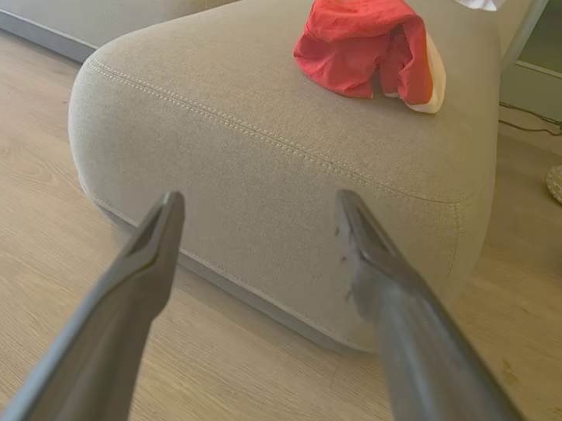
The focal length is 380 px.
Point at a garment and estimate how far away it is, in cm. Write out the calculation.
Location: (364, 37)
Endpoints: (303, 31), (440, 60)
Size in the image = sqrt((440 - 303)**2 + (60 - 31)**2) = 140 px
Physical size ~ 15.6 cm
Depth = focal length * physical size / size in the image = 380 * 15.6 / 140 = 42.3 cm
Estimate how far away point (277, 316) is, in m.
0.553
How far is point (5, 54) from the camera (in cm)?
119.1
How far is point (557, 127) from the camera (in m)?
1.416
